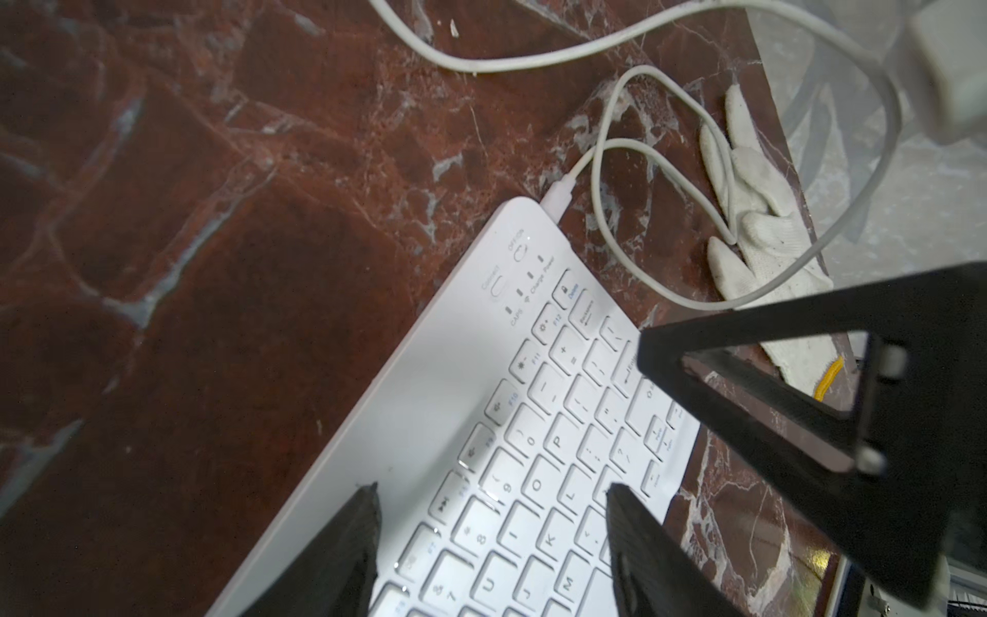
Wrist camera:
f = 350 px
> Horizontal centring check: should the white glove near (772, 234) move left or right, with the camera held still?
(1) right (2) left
(2)
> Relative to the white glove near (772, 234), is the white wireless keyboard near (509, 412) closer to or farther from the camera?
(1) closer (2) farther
(1)
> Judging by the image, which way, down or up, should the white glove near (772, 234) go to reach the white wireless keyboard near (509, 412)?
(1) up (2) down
(2)
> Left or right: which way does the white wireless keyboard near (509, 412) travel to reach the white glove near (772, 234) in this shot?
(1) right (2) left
(1)
